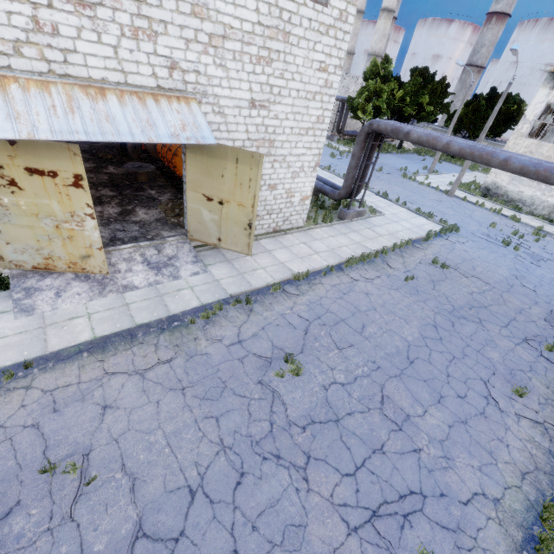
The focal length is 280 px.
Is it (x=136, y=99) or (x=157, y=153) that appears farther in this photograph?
(x=157, y=153)

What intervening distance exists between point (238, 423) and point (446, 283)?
36.3ft

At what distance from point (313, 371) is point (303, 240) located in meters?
7.57

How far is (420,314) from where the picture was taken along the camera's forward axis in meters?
10.4

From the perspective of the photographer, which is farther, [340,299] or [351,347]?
[340,299]

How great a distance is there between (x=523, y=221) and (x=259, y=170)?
80.9ft

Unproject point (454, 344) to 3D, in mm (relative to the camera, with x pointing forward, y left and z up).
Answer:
(9398, -6036, -2276)

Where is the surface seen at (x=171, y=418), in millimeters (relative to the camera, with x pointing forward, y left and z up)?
(6027, 2289, -3080)

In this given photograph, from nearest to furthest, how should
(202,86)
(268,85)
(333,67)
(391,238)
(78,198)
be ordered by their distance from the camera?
(78,198), (202,86), (268,85), (333,67), (391,238)

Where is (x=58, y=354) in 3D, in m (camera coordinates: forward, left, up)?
(6.80, 5.36, -1.90)

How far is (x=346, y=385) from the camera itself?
7402 mm

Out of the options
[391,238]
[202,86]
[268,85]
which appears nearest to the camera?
[202,86]

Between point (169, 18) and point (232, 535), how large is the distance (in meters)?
11.7

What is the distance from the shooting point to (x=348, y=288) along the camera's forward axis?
36.1 feet

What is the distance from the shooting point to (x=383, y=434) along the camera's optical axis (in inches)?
255

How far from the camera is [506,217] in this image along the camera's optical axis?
22594 mm

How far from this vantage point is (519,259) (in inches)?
629

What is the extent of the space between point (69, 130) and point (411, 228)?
56.0 feet

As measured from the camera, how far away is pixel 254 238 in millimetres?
12805

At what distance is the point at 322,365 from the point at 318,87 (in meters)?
10.5

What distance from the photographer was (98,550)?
4.29 m

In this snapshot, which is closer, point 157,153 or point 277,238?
point 277,238

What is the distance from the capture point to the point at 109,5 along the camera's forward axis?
6555mm
